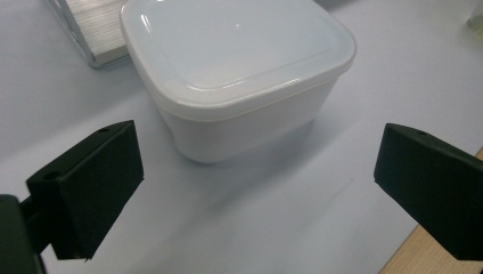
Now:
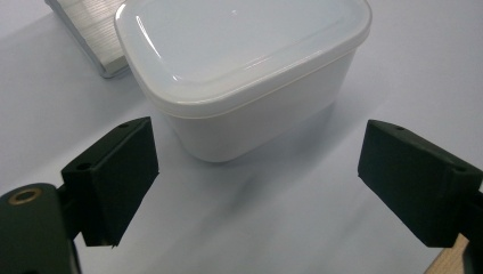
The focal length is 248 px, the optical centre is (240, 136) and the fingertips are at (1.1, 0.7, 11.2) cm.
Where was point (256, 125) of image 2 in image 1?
[247, 132]
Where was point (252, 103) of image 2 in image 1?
[247, 112]
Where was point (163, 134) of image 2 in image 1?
[152, 130]
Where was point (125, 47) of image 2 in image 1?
[132, 44]
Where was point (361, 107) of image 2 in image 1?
[338, 125]
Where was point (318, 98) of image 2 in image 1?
[302, 114]
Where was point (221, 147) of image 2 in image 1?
[213, 149]
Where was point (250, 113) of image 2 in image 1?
[244, 121]
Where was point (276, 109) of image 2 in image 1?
[266, 119]
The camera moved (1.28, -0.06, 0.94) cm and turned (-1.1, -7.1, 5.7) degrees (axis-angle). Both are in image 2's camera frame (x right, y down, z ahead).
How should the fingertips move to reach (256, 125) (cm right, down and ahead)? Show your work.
In image 1: (247, 132)
Lens distortion: small
With the camera's turn undone = (247, 132) rotated by (1.1, 7.1, -5.7) degrees = (277, 125)
Parallax in x = 277 - 256 = 21 px
Pixels from centre = 277 - 240 = 37 px
Depth = (focal length * move right - pixels from centre * move ahead) / parallax = (248 * 1.28 - 37 * 0.94) / 21 = (317.44 - 34.78) / 21 = 282.66 / 21 = 13.5 cm
Right of the camera = (x - centre x) * depth / focal length = (256 - 240) * 13.5 / 248 = 0.9 cm
Down from the camera = (y - centre y) * depth / focal length = (125 - 136) * 13.5 / 248 = -0.6 cm
Offset = (right, down, depth) - fingertips = (0.9, -0.6, 13.5) - (1.1, 0.7, 11.2) = (-0.2, -1.3, 2.3) cm
Is that point where the fingertips would close? no
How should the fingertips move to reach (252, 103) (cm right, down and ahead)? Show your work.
In image 1: (247, 112)
Lens distortion: small
With the camera's turn undone = (247, 112) rotated by (1.1, 7.1, -5.7) degrees = (275, 105)
Parallax in x = 275 - 252 = 23 px
Pixels from centre = 275 - 240 = 35 px
Depth = (focal length * move right - pixels from centre * move ahead) / parallax = (248 * 1.28 - 35 * 0.94) / 23 = (317.44 - 32.9) / 23 = 284.54 / 23 = 12.4 cm
Right of the camera = (x - centre x) * depth / focal length = (252 - 240) * 12.4 / 248 = 0.6 cm
Down from the camera = (y - centre y) * depth / focal length = (103 - 136) * 12.4 / 248 = -1.6 cm
Offset = (right, down, depth) - fingertips = (0.6, -1.6, 12.4) - (1.1, 0.7, 11.2) = (-0.5, -2.3, 1.2) cm
Is that point where the fingertips would close? no
